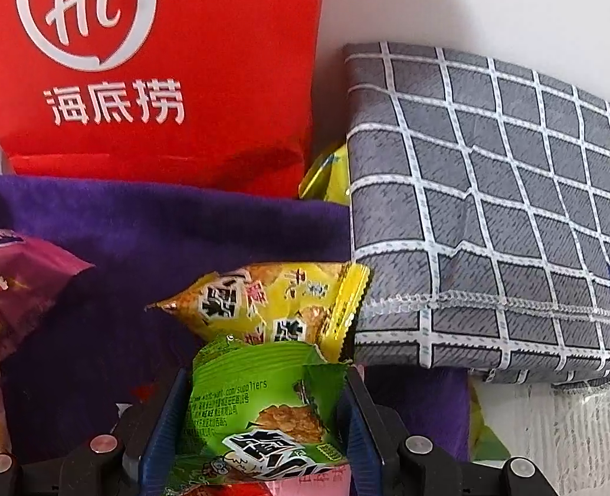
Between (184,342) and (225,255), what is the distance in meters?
0.057

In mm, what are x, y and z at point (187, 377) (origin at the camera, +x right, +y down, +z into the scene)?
(-37, 41, 107)

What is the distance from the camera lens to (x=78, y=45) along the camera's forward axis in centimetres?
14.0

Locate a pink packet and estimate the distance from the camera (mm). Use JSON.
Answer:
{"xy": [314, 494], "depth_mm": 125}

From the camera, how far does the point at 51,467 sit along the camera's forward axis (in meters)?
0.059

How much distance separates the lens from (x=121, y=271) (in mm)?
200

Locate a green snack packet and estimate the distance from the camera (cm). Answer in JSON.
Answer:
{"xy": [266, 400], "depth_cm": 9.3}

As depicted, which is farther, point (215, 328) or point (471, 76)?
point (471, 76)

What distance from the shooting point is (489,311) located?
6.16 inches

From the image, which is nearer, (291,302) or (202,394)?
(202,394)

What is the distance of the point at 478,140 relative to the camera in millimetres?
217

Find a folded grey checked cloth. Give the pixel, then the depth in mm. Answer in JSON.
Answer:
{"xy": [520, 211], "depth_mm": 193}

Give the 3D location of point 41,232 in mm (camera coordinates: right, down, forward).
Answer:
(-186, -15, 210)

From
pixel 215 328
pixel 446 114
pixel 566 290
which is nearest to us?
pixel 215 328

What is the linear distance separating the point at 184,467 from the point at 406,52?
11.11 inches

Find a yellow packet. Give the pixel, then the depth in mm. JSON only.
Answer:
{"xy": [272, 305], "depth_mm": 149}

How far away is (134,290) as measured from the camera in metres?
0.194

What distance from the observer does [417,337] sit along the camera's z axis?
5.75 inches

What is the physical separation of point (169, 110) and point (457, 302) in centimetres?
17.1

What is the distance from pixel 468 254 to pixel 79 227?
0.237m

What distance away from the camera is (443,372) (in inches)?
5.92
